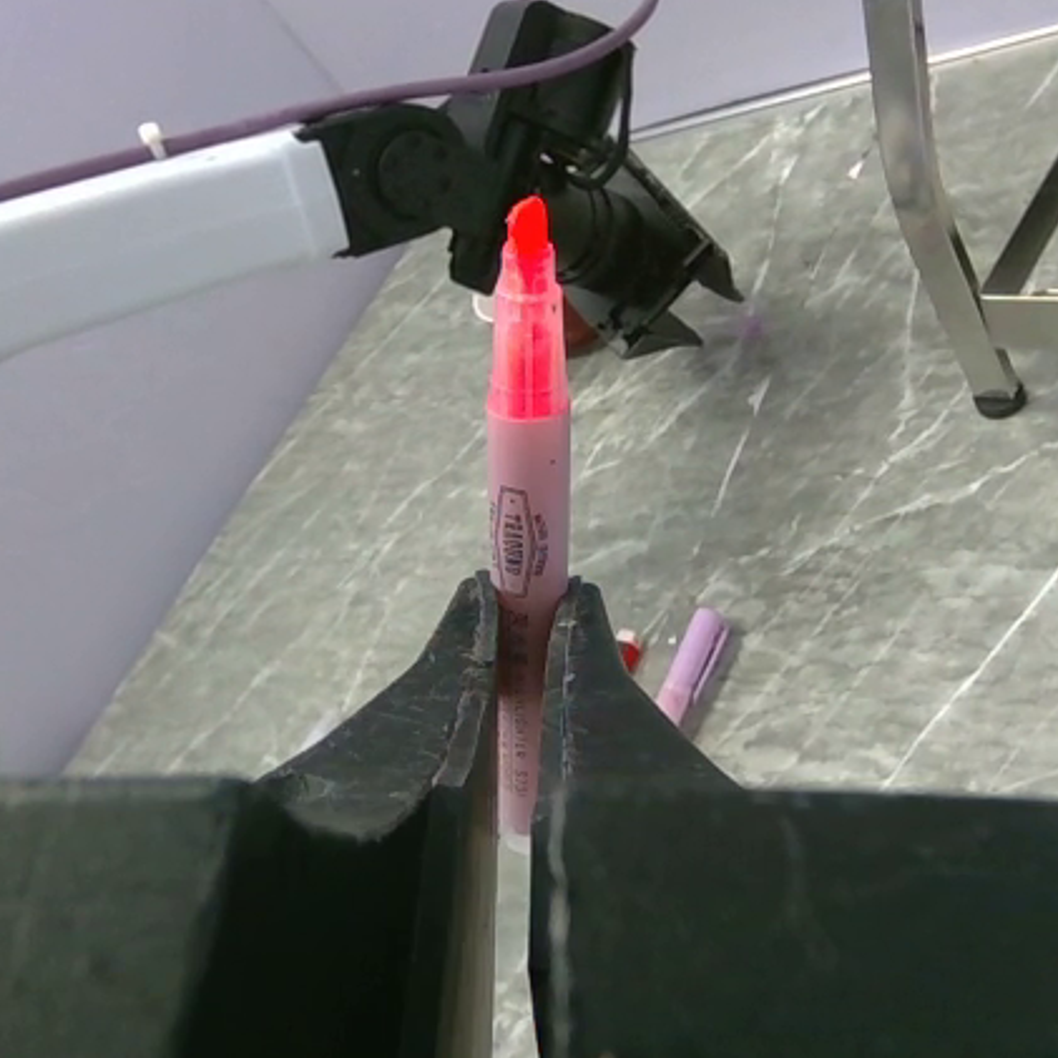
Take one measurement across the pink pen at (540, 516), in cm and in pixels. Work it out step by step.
Physical size ≈ 1.0 cm
Endpoints: (491, 516), (569, 516)
Size in the image = 569 - 491 = 78 px
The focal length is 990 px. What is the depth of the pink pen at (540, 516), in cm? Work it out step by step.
Distance = focal length × physical size / size in the image = 990 × 1.0 / 78 = 12.7 cm
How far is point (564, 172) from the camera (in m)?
0.478
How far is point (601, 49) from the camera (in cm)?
44.0
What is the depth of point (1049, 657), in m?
0.394
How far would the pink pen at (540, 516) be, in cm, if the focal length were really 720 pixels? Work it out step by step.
Distance = focal length × physical size / size in the image = 720 × 1.0 / 78 = 9.2 cm
